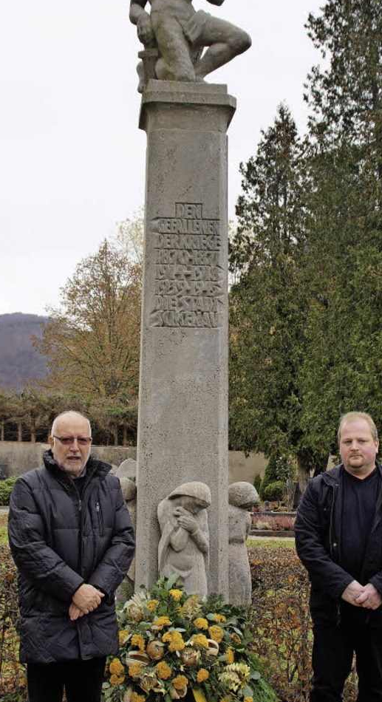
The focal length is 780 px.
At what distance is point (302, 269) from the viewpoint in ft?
83.7

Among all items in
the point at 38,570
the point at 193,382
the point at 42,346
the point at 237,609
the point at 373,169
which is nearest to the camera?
the point at 38,570

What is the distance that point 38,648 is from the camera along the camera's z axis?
3.34m

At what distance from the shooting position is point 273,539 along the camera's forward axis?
15.9 metres

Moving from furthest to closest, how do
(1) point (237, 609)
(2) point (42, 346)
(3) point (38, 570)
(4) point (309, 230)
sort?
(2) point (42, 346) > (4) point (309, 230) > (1) point (237, 609) > (3) point (38, 570)

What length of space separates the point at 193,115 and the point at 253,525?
1376cm

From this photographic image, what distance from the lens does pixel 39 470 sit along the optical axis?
3.63m

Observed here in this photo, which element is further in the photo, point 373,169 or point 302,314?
point 302,314

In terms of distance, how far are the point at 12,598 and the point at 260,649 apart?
1758 millimetres

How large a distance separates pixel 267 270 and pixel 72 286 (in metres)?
12.0

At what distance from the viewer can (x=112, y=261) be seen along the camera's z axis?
3494 centimetres

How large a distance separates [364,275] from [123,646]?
1511cm

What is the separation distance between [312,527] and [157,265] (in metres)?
2.15

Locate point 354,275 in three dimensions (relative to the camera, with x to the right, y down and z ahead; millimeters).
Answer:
(3957, -1817, 18738)

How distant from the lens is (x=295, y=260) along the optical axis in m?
25.8

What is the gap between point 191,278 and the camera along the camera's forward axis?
527cm

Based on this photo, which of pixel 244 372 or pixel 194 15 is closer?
pixel 194 15

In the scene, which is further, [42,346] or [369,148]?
[42,346]

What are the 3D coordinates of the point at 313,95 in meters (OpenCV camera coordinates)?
(3.48, -7.25, 22.02)

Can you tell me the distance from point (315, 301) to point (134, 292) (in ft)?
42.7

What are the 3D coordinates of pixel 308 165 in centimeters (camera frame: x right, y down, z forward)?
(379, -600, 2500)

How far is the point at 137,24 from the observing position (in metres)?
5.72

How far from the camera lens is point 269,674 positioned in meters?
5.32
